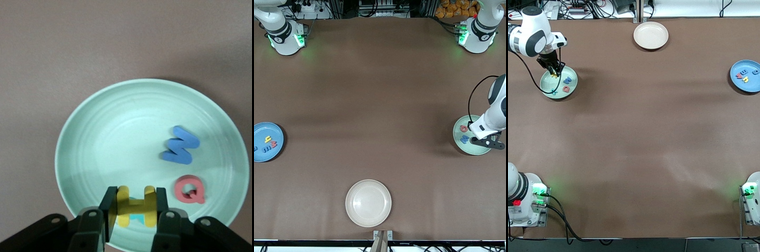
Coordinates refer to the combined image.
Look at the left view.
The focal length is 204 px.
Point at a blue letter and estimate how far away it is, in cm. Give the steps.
Pixel: (180, 146)
Edge pixels: (174, 162), (188, 131)
Size in the image = √((188 - 174)² + (162 - 131)²) = 34 px
Physical size ≈ 3.6 cm
Depth = focal length · physical size / size in the image = 204 · 3.6 / 34 = 21.6 cm
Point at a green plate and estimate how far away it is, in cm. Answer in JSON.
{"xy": [110, 141], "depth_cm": 22.8}
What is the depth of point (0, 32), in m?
0.213
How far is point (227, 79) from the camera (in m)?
0.203
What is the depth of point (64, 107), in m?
0.227
